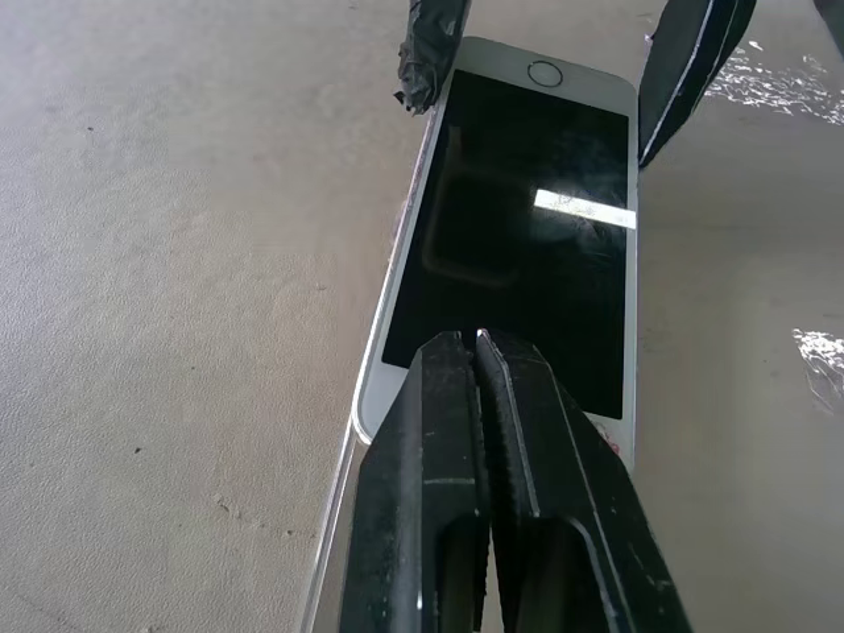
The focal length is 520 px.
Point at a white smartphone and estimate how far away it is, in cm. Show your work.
Position in the image: (517, 236)
Endpoints: (398, 237), (635, 260)
Size in the image = √((635 − 398)² + (260 − 237)²) = 238 px
Real size ≈ 5.9 cm
Distance from the camera = focal length × real size ÷ size in the image = 520 × 5.9 ÷ 238 = 12.9 cm
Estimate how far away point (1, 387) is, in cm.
11.4
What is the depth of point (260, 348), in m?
0.126
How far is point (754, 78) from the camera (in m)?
0.215
